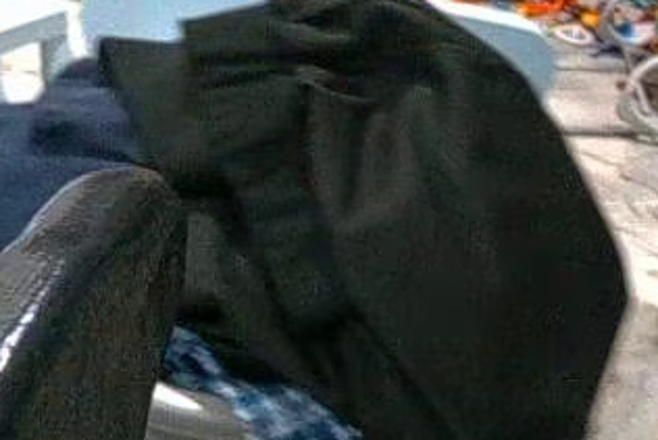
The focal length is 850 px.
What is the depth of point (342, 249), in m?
0.381
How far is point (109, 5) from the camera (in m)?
0.642
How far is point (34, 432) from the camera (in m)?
0.062
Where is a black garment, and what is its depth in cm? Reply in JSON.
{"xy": [405, 255], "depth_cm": 38.4}
